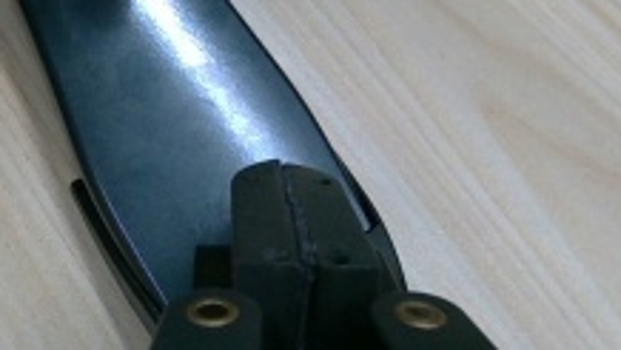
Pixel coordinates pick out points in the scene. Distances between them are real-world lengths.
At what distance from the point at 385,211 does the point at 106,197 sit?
6.1cm

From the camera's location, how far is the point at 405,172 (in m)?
0.145

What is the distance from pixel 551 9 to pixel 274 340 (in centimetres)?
13.6

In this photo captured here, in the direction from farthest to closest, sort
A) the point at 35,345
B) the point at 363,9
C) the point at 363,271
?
the point at 363,9, the point at 35,345, the point at 363,271

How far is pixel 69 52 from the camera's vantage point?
0.119m

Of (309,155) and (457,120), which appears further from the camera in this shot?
(457,120)

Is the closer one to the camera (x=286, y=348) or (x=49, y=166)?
(x=286, y=348)

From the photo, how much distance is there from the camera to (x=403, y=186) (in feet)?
0.470

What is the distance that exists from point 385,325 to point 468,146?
88 millimetres

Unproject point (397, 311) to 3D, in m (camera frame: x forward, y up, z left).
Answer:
(0.075, -0.016, -0.010)

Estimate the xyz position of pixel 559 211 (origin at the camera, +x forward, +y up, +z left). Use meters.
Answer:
(0.151, -0.009, -0.057)

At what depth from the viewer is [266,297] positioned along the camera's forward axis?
78 millimetres

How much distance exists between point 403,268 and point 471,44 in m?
0.065

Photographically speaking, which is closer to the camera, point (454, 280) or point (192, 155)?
point (192, 155)

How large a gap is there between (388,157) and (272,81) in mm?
35

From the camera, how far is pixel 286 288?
7.8 cm

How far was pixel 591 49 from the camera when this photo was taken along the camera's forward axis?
17.4cm

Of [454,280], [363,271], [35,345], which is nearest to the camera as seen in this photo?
[363,271]

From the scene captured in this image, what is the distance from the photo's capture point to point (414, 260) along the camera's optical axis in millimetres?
137

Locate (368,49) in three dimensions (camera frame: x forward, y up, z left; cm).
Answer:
(15.6, 3.1, -1.4)

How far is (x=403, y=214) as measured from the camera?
0.141 metres

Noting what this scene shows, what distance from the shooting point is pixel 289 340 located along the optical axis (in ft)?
0.257

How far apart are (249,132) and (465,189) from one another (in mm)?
55
